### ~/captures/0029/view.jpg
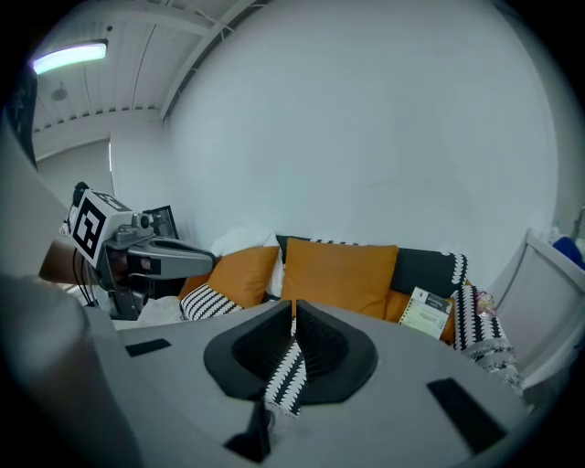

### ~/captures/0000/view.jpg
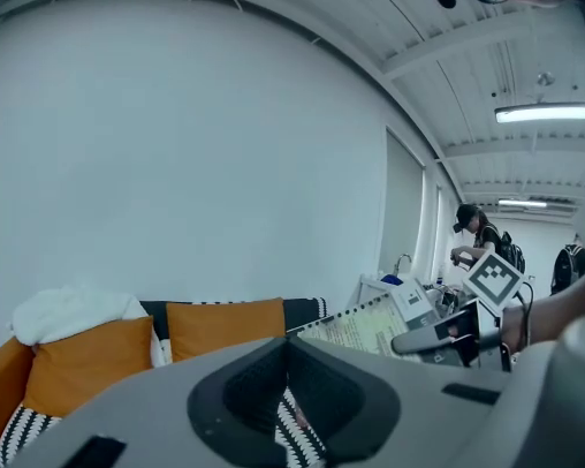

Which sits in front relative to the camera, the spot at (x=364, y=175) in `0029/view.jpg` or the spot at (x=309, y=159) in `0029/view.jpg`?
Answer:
I'd say the spot at (x=364, y=175) in `0029/view.jpg`.
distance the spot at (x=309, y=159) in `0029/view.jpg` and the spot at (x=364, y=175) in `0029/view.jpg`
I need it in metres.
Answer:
I get 0.287m.
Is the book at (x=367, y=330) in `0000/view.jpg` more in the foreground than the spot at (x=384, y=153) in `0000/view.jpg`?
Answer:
Yes.
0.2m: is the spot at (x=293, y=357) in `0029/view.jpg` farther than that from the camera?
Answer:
Yes.
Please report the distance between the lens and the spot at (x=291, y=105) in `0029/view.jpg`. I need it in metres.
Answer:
It's about 0.603m away.
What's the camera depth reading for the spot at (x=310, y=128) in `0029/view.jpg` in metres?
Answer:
It's roughly 0.603m from the lens.
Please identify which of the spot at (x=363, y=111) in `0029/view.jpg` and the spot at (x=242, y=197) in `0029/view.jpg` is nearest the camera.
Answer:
It's the spot at (x=363, y=111) in `0029/view.jpg`.
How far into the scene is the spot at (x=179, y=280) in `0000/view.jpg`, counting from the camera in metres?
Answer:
0.679m.
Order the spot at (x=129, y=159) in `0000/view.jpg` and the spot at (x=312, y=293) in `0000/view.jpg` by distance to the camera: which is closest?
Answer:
The spot at (x=129, y=159) in `0000/view.jpg` is closest.
